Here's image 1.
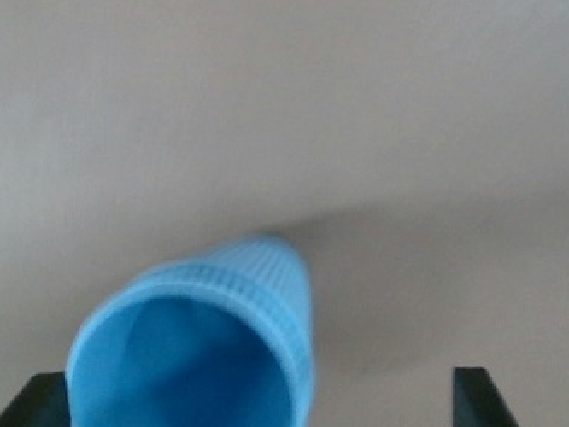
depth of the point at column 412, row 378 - 35.2 cm
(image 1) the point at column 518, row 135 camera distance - 31.8 cm
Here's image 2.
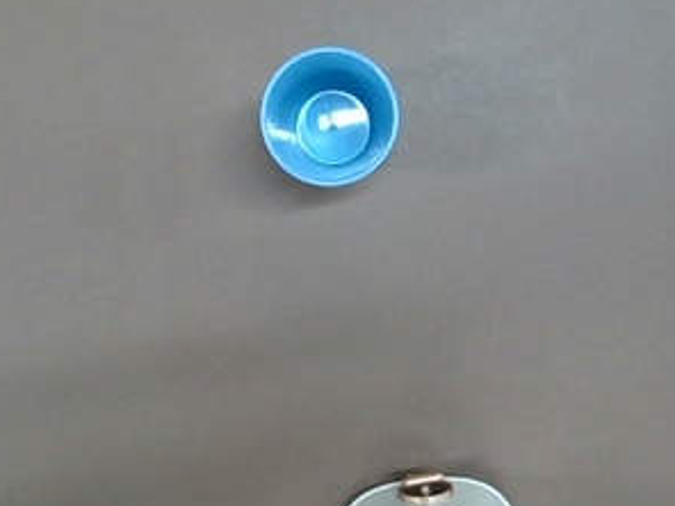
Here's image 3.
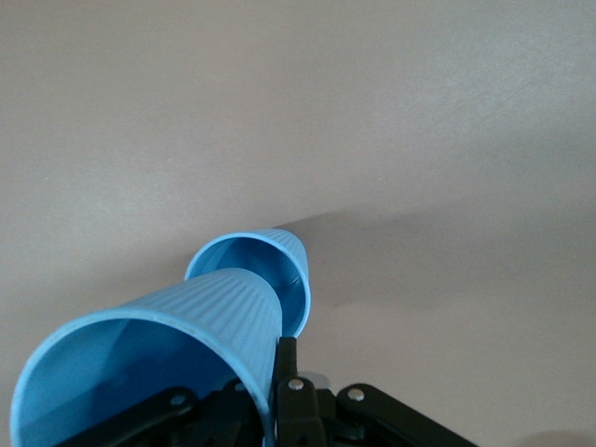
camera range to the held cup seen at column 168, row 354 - 17.9 cm
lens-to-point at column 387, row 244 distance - 32.0 cm
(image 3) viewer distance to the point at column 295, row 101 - 31.2 cm
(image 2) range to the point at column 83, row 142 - 64.5 cm
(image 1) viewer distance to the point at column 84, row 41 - 34.7 cm
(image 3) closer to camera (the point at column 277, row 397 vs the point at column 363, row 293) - the point at column 277, row 397
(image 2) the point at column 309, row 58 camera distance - 53.9 cm
